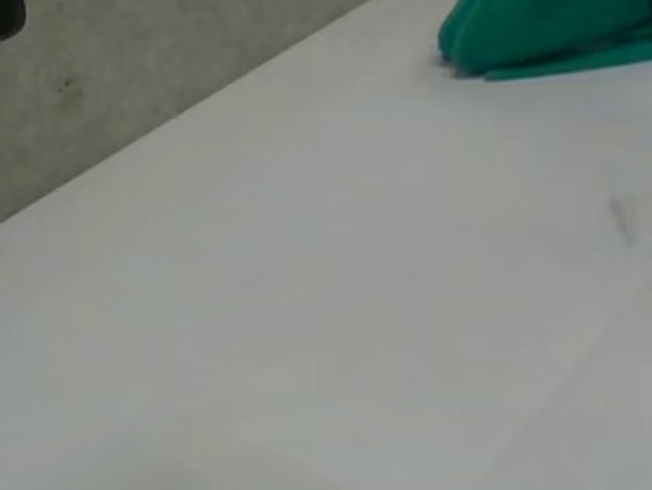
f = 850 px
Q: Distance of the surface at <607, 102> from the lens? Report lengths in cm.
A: 54.5 cm.
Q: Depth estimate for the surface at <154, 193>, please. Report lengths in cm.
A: 66.3 cm.
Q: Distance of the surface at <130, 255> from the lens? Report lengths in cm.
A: 57.2 cm.
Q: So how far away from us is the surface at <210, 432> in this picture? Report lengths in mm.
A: 383 mm.
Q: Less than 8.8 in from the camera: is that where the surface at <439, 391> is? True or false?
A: False.
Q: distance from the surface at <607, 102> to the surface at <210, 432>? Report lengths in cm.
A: 33.5 cm.
